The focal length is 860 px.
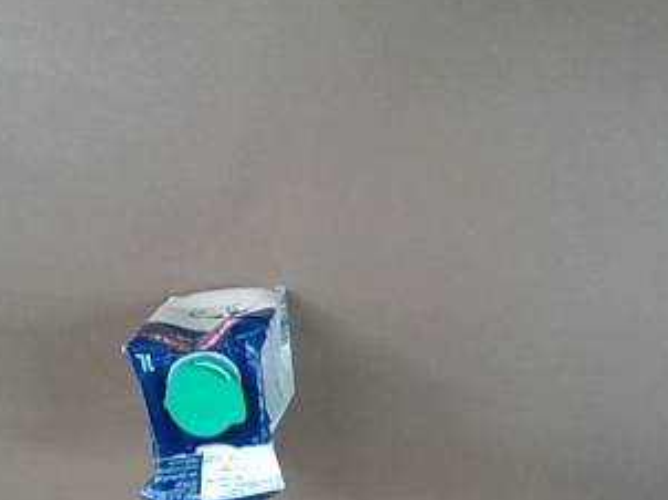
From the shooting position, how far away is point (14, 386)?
0.536 metres

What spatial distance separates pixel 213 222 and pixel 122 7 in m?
0.140

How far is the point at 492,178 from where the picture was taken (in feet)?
1.757

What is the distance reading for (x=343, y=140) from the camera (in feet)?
1.749

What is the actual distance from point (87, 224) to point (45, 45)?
111 millimetres

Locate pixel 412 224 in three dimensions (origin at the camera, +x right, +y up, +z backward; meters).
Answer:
(0.047, 0.015, -0.536)

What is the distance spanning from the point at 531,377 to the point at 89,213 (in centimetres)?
29.5

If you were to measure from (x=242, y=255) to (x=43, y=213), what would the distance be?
12.8 centimetres

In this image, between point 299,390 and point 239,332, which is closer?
point 239,332

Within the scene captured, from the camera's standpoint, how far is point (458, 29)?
532mm

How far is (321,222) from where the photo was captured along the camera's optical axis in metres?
0.535

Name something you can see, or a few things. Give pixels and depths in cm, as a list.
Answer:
- milk [206, 408]: 34.0 cm

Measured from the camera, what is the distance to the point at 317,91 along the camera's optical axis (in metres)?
0.532

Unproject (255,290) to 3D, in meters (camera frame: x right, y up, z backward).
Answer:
(-0.048, -0.025, -0.516)

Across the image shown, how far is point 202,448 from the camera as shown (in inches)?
13.64

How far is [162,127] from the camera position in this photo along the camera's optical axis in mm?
531

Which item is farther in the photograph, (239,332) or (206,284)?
(206,284)
